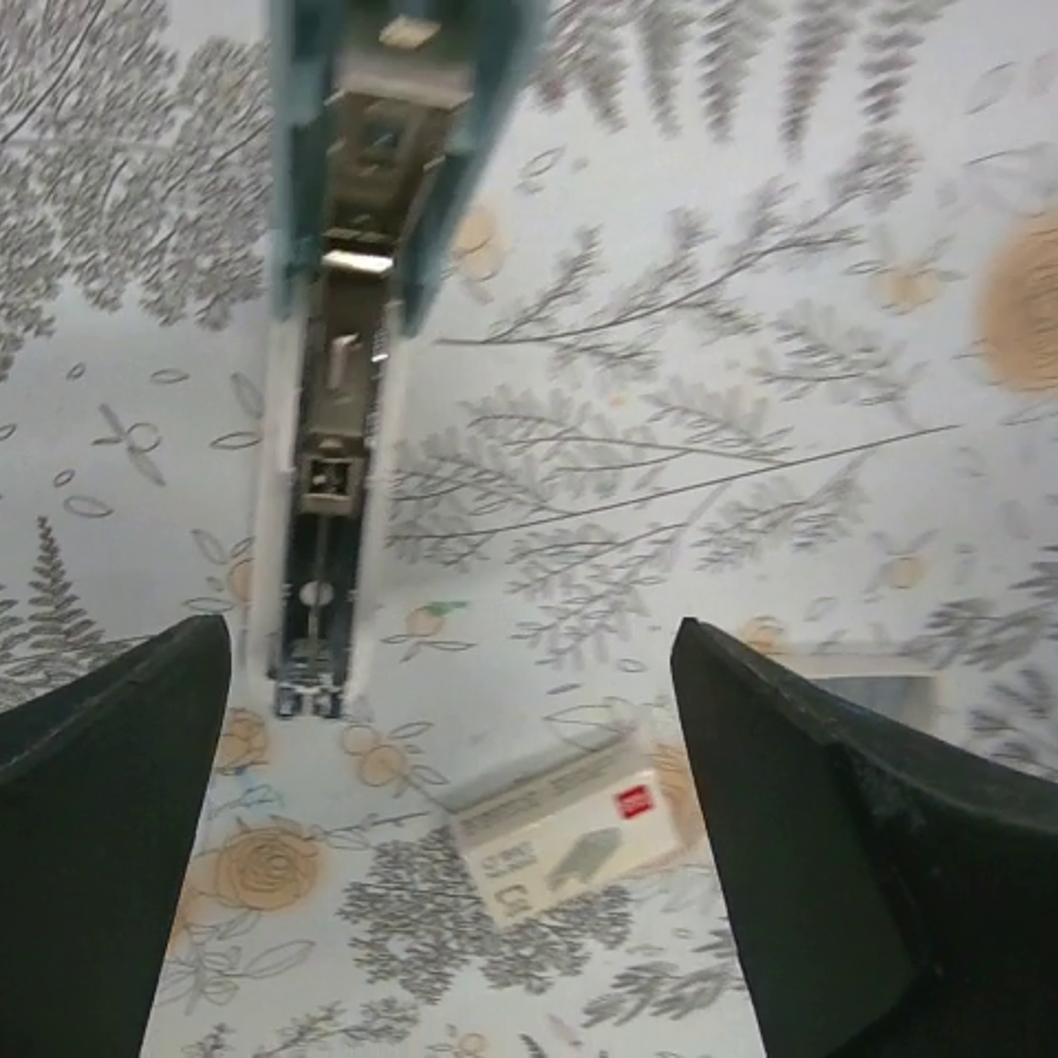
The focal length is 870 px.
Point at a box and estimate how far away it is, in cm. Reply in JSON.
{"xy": [576, 827], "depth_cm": 22.1}
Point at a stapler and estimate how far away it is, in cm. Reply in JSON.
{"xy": [395, 93], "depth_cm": 9.3}
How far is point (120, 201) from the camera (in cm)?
17.9
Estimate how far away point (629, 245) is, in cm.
19.8
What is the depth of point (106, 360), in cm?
18.8
